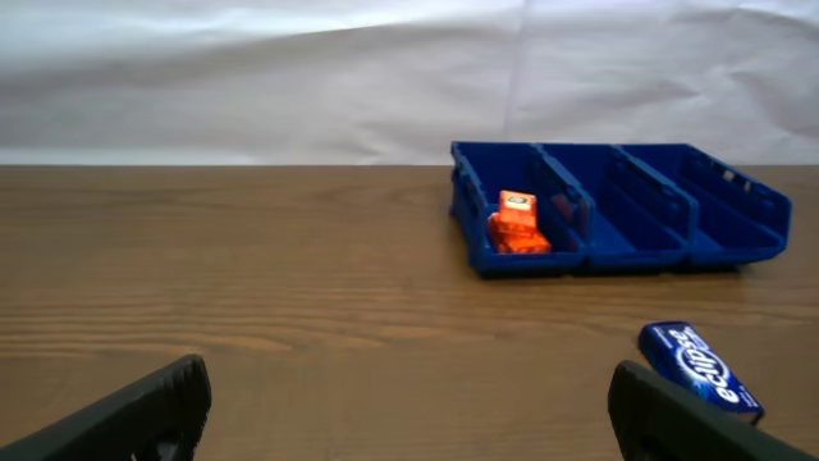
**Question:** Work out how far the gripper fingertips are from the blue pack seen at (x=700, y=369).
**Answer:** 28.1 centimeters, roughly.

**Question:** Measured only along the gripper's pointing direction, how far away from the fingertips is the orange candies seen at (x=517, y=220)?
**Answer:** 30.0 centimeters in the pointing direction.

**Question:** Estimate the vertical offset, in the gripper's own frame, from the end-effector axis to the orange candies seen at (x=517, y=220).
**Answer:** Move 9.6 centimeters down.

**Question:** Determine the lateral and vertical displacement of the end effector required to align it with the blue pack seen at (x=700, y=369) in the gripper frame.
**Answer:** Move 19.5 centimeters right and 13.5 centimeters down.

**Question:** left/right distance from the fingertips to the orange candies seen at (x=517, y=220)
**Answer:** 9.4 centimeters right, approximately.

